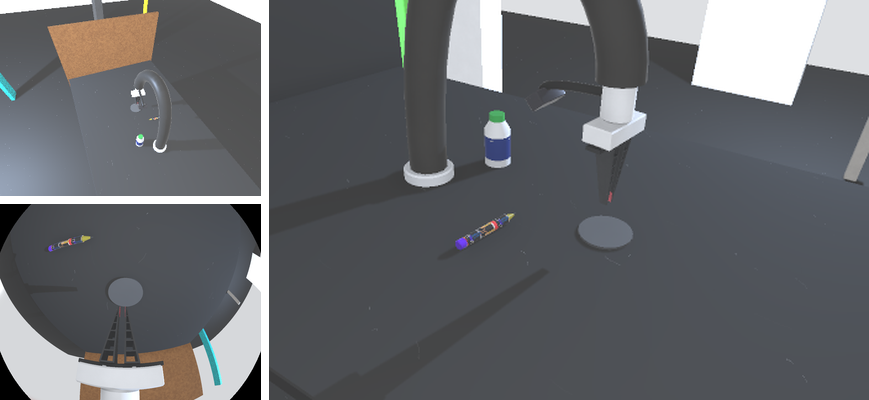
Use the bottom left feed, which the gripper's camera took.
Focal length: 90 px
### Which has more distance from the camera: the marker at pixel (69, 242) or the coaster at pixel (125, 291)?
coaster

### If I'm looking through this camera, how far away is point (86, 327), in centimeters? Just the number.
32.6

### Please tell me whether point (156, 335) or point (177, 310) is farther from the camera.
point (156, 335)

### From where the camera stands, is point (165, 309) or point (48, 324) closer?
point (165, 309)

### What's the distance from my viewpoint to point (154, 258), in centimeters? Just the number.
16.4

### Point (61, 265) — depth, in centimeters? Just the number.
15.6

